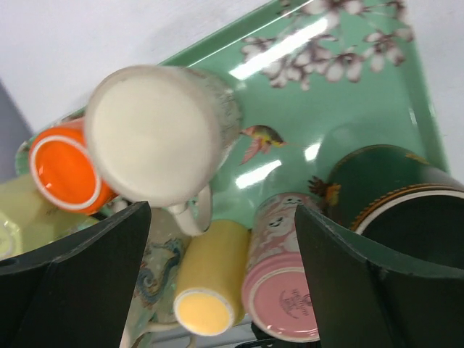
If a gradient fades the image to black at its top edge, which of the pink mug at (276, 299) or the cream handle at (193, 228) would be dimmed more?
the cream handle
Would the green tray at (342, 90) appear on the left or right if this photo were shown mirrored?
left
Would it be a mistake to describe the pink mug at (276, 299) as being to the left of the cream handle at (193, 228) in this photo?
yes
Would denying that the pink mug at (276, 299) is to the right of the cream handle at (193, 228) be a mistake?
yes
